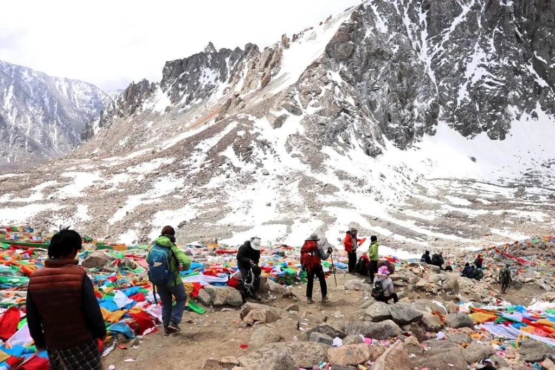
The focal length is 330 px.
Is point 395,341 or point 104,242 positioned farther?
point 104,242

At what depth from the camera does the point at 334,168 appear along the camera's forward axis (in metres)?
37.6

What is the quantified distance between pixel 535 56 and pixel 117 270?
9521 cm

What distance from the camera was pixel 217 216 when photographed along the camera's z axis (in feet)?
89.8

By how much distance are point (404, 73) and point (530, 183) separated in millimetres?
30640

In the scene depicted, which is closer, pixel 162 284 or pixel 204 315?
pixel 162 284

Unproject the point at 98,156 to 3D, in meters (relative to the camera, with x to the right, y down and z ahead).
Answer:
(-26.35, -4.23, 48.47)

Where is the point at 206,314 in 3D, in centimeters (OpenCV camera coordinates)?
(-156, 284, 721)

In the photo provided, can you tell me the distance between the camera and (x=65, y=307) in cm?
309

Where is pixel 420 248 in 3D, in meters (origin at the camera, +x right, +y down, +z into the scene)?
(9.70, 4.31, 22.38)

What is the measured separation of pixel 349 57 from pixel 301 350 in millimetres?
62771

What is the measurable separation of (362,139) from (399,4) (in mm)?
52855

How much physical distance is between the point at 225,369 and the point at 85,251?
9764mm

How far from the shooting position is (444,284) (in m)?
10.3

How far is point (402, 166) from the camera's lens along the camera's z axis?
1928 inches

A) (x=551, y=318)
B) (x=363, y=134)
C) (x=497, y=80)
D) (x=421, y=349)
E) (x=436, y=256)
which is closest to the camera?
(x=421, y=349)

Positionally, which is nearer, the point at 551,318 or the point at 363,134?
the point at 551,318

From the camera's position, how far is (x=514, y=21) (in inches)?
2987

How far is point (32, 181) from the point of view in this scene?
31969 millimetres

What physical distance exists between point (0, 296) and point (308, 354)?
19.2ft

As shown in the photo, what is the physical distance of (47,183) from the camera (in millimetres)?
31781

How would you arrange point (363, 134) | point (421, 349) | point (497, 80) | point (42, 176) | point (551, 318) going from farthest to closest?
point (497, 80)
point (363, 134)
point (42, 176)
point (551, 318)
point (421, 349)

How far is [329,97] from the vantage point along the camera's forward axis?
47.2 meters
